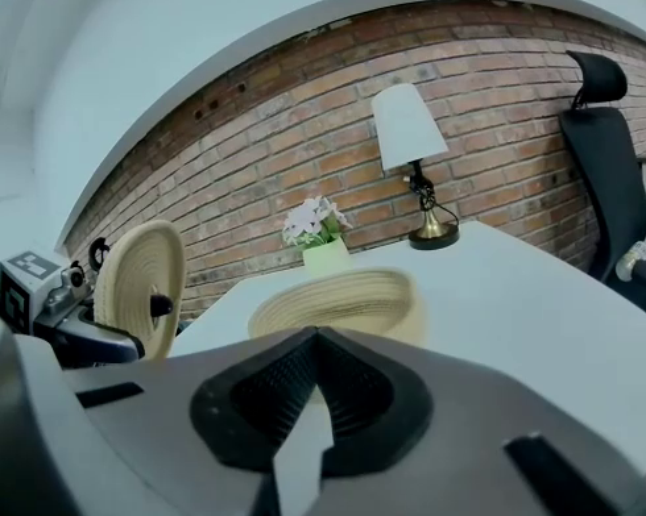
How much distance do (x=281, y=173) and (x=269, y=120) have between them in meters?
0.174

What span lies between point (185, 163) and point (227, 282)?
50.0cm

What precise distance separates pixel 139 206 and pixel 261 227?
2.265 ft

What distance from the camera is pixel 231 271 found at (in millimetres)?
740

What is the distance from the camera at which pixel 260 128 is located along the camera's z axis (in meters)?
0.527

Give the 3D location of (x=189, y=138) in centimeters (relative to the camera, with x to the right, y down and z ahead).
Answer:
(-50.0, -43.4, 57.0)

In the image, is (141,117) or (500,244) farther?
(141,117)

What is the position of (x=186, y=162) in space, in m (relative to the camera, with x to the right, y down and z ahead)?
(-0.519, -0.352, 0.606)

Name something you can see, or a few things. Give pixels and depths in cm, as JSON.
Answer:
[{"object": "basket", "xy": [343, 296], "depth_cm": 28.8}]

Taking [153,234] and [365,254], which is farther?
[365,254]

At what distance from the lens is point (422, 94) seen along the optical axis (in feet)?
1.373

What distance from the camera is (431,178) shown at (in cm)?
50.5

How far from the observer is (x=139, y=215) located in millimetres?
739

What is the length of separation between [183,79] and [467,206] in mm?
943

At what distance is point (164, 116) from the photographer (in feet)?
1.671

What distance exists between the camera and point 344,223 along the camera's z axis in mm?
544

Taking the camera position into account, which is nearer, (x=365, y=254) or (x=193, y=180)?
(x=365, y=254)

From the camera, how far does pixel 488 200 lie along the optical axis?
0.494m
